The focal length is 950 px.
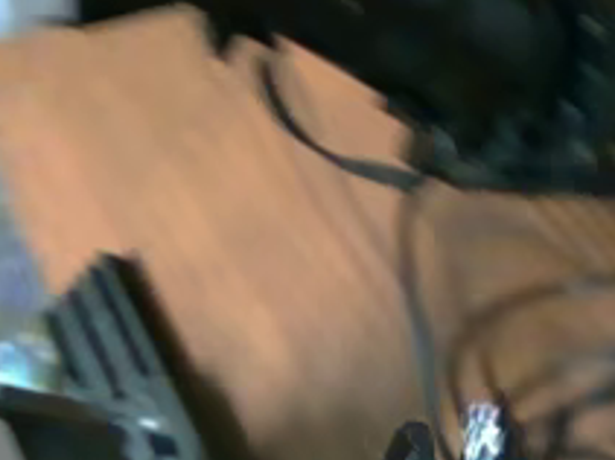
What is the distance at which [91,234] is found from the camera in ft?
2.119

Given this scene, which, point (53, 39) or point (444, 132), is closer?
point (444, 132)

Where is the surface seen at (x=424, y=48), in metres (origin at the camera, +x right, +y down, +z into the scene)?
(0.036, -0.055, 0.279)

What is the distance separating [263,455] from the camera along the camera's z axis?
507mm

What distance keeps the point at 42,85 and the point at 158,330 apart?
259mm

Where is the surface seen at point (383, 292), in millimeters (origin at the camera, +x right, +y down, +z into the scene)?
(42, 32, 498)

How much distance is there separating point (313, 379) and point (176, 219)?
0.156m

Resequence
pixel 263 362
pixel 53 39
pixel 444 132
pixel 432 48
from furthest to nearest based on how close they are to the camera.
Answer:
pixel 53 39 > pixel 263 362 > pixel 444 132 > pixel 432 48

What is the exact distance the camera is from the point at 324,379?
50.0cm

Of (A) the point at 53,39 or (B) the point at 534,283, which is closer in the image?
(B) the point at 534,283

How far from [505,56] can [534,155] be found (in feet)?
0.131

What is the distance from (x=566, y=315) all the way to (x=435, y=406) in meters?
0.077

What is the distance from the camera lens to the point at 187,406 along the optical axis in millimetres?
517

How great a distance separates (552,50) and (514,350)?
0.600 feet

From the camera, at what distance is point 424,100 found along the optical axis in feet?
0.968

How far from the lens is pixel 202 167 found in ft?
1.996

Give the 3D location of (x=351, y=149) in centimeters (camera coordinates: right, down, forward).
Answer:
(2.7, -4.6, 54.3)

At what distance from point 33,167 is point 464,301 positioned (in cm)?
37.4

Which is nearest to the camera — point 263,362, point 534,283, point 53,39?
point 534,283

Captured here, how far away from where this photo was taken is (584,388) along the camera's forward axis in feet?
1.372

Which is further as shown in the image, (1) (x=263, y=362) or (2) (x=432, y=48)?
(1) (x=263, y=362)

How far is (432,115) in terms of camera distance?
30.4cm

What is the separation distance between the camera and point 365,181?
0.530m
